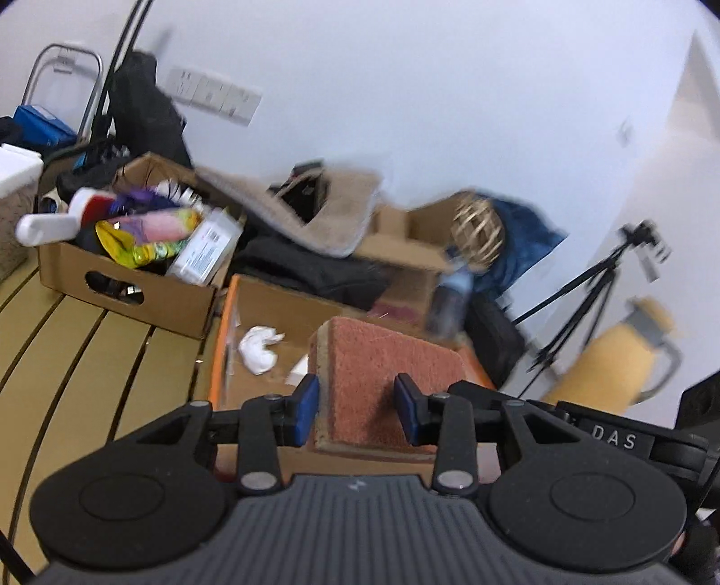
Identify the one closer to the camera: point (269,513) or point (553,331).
Point (269,513).
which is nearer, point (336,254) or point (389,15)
Point (336,254).
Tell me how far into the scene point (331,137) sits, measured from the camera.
79.5 cm.
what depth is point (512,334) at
76.9 cm.
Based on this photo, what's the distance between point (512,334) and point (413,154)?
54.6 cm.
